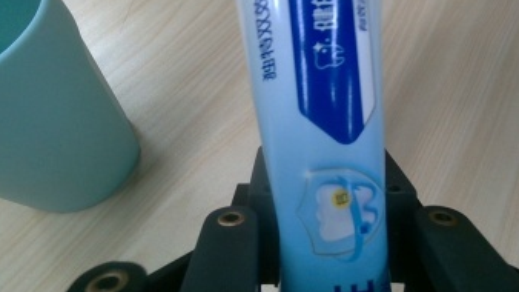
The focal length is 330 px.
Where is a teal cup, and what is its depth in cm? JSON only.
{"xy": [51, 149], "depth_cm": 13.7}
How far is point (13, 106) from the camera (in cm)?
11.3
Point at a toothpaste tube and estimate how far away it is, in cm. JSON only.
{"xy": [307, 0], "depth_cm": 5.8}
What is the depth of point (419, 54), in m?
0.239
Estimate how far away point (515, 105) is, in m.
0.214
